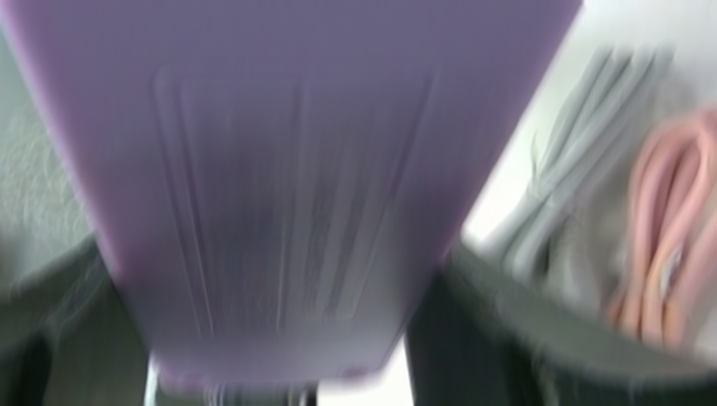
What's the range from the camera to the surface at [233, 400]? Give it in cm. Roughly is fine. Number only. 41
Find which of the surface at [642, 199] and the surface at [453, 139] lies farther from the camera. surface at [642, 199]
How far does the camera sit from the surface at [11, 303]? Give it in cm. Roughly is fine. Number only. 9
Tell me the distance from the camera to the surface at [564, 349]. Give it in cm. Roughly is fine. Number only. 8
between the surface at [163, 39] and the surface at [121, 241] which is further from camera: surface at [121, 241]
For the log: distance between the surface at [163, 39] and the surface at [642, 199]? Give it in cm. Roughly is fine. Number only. 29
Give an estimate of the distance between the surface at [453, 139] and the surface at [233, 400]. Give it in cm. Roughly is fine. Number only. 36
